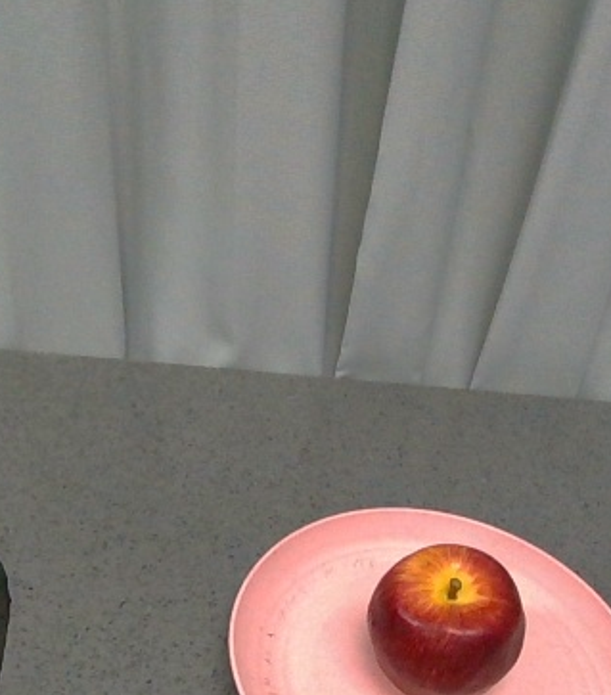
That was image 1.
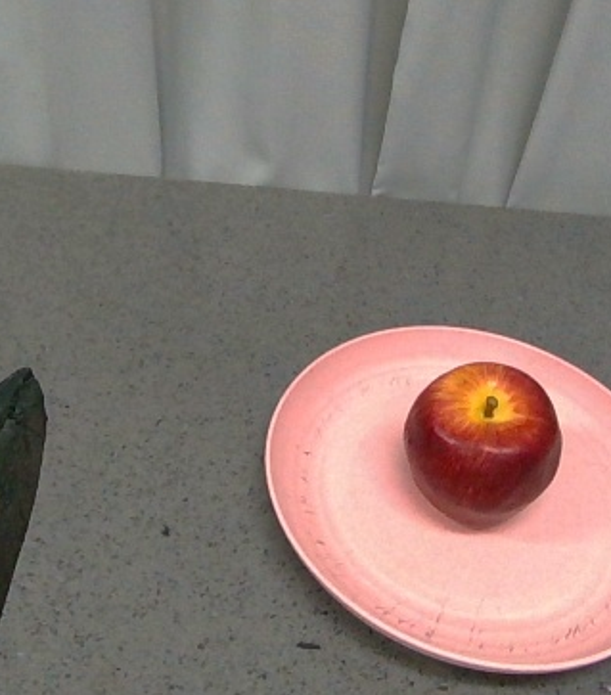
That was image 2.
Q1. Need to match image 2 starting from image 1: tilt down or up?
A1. Down

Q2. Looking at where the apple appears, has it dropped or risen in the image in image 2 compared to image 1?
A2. Risen

